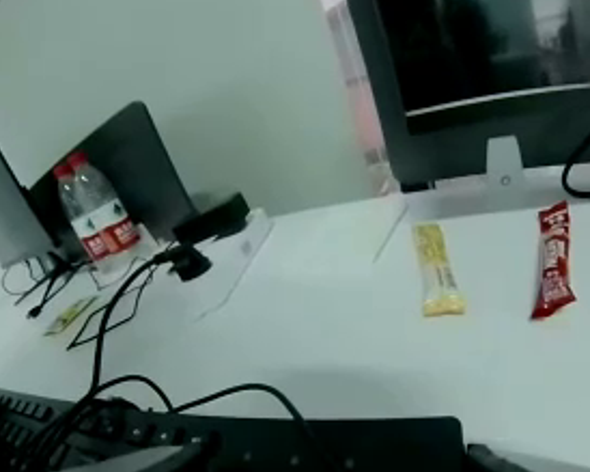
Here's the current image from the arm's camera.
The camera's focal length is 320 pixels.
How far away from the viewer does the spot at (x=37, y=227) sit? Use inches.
Approx. 22.9in.
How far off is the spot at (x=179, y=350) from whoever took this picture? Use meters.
Approx. 0.260m.
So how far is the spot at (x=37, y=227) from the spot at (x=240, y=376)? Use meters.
Approx. 0.622m.
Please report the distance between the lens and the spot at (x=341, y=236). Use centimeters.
Approx. 35.1cm.
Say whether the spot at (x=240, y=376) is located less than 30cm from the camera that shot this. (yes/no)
Yes.
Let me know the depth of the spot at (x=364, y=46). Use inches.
Approx. 13.1in.
